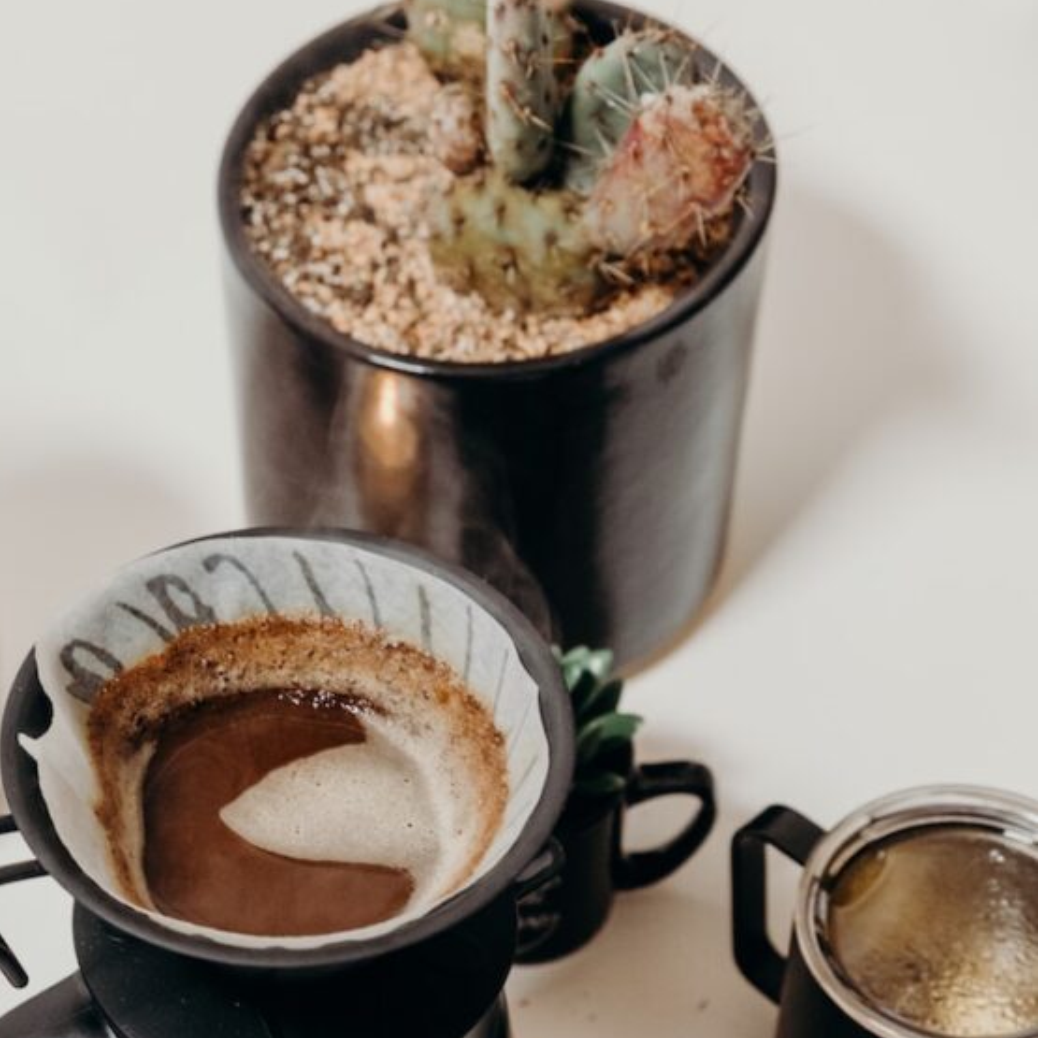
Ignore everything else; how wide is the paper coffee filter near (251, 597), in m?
0.113

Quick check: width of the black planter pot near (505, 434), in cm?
15.0

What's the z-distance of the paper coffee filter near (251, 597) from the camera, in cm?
105.4

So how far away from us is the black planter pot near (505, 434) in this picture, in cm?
120.8

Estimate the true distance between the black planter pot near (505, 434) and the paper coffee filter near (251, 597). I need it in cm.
17.6

